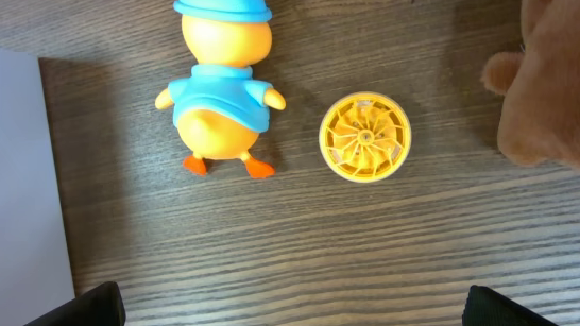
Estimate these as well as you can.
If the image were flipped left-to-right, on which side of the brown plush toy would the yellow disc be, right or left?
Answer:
Right
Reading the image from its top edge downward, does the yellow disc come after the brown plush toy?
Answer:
Yes
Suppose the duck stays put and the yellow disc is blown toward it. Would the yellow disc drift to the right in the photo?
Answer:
No
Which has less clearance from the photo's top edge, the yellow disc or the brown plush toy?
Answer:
The brown plush toy
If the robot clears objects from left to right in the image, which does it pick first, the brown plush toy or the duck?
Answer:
The duck
